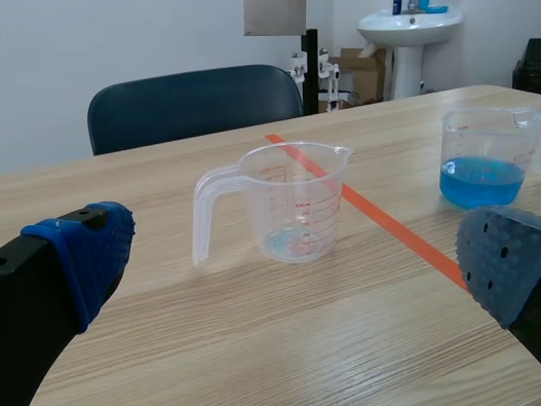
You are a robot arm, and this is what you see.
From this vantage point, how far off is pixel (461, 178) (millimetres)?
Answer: around 420 mm
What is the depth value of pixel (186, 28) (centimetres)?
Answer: around 149.2 cm
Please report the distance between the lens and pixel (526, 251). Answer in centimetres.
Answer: around 8.6 cm
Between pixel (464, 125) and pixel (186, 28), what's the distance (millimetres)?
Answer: around 1284 mm
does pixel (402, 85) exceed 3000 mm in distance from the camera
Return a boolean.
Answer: false
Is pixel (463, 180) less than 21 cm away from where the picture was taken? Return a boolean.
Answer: false
